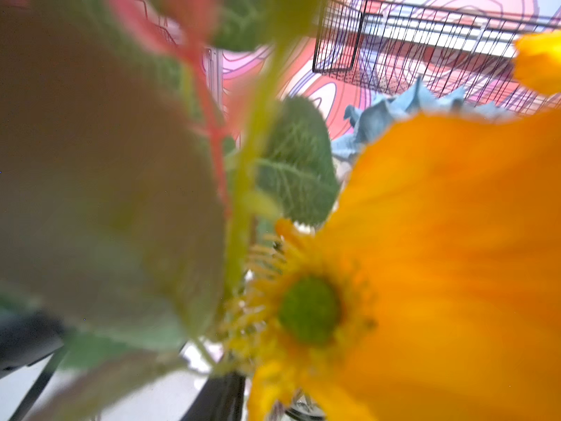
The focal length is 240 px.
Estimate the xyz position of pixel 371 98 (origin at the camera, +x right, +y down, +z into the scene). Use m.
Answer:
(0.196, -0.227, 0.503)

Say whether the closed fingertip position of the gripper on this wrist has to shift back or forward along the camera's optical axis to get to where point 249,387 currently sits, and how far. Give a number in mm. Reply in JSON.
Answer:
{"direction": "back", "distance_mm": 20}

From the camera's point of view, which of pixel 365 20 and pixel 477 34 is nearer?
pixel 477 34

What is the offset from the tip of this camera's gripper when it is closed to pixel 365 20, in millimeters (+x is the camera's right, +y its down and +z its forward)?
(153, -373, 328)

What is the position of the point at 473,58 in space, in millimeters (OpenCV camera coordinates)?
(321, -237, 383)

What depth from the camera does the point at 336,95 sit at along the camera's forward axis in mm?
548

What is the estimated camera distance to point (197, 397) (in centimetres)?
6.4

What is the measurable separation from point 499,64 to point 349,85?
25.4 cm

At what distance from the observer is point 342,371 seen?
0.071 meters

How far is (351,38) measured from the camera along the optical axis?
47.6 centimetres

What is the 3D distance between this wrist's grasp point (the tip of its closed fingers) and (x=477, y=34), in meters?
0.480

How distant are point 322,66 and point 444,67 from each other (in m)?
0.242

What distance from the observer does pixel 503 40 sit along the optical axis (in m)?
0.329

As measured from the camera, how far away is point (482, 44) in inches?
13.43

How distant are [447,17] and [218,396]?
1.834 feet

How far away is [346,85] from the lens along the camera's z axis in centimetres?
52.6

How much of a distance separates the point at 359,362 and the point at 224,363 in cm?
4.1

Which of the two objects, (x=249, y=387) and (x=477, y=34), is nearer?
(x=249, y=387)

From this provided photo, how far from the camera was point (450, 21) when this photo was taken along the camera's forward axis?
0.385 metres

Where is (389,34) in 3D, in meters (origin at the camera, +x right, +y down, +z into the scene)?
(0.191, -0.288, 0.408)

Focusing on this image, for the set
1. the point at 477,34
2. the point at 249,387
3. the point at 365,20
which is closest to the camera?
the point at 249,387

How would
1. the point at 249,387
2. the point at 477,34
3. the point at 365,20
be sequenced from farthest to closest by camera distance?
1. the point at 365,20
2. the point at 477,34
3. the point at 249,387

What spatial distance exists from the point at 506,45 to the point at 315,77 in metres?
0.345

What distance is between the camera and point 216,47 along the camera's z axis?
75 mm

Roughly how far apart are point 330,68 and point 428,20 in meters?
0.203

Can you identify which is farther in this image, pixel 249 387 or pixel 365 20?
pixel 365 20
